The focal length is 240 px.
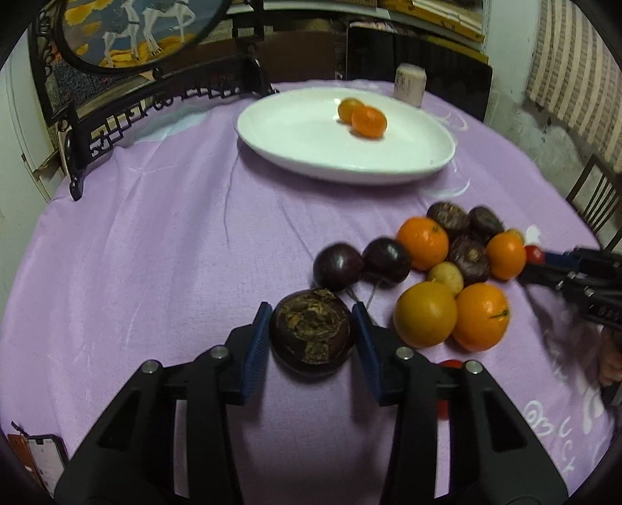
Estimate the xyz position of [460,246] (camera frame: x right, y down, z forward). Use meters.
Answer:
(0.107, 0.000, 0.148)

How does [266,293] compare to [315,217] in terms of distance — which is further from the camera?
[315,217]

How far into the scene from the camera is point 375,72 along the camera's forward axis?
2.074m

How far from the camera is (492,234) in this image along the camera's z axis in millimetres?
157

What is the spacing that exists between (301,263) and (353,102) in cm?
23.9

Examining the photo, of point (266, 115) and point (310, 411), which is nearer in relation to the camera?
point (310, 411)

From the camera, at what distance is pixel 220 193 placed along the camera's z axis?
0.199 m

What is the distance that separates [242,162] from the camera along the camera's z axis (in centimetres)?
23.2

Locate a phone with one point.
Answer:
(46, 462)

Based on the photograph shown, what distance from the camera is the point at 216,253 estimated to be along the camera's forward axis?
0.158 meters

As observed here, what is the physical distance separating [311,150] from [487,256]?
0.657 feet

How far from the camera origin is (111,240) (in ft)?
0.532

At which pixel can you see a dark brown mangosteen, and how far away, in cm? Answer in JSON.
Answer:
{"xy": [311, 336], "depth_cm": 10.0}

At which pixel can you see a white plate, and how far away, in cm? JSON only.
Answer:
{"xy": [303, 147], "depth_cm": 24.9}

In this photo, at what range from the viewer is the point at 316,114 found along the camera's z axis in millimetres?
309

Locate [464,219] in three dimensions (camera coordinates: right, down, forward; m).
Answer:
(0.124, -0.022, 0.163)

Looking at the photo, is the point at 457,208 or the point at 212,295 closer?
the point at 212,295

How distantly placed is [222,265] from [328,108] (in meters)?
0.289

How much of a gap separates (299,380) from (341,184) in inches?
6.43

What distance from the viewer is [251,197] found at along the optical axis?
0.644 feet
